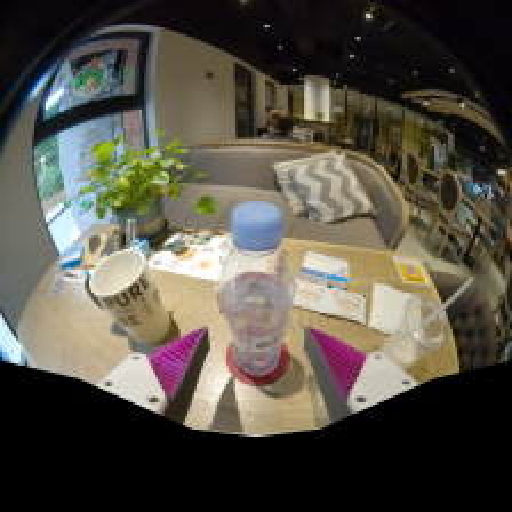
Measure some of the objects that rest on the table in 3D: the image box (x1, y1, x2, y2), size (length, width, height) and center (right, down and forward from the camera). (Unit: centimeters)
blue and white box: [299, 251, 350, 290]; [9.4, 5.6, 2.5]; [13.8, 3.2, 37.7] cm

